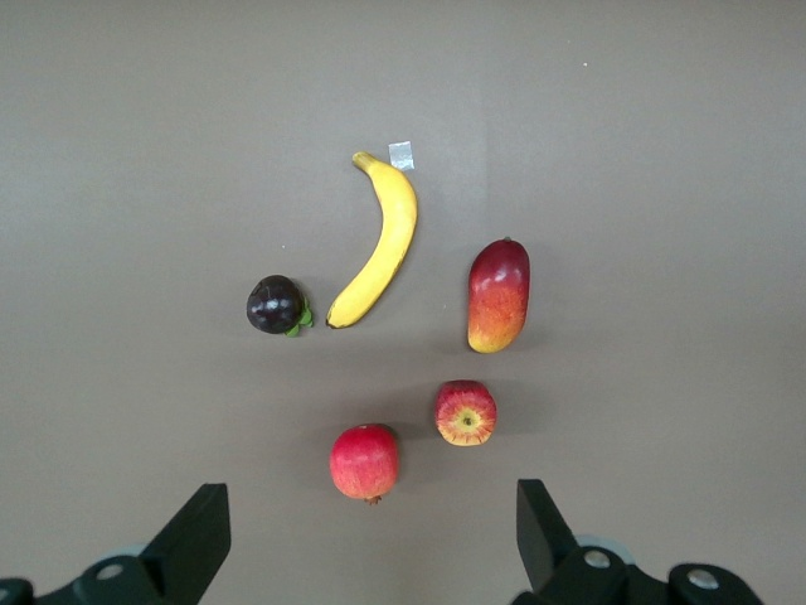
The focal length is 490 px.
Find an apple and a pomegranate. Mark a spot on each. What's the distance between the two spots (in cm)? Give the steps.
Apple: at (467, 411), depth ≈ 51.1 cm
Pomegranate: at (364, 461), depth ≈ 51.4 cm
Gap in the image plane ≈ 12.1 cm
Depth gap = 51.4 - 51.1 = 0.3 cm
Total distance = √(gap in the image plane² + depth gap²) = √(12.1² + 0.3²) = 12.1 cm
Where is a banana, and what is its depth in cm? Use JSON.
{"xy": [380, 243], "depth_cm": 51.3}
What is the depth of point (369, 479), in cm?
51.4
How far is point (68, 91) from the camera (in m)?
0.528
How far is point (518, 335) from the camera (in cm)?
55.6
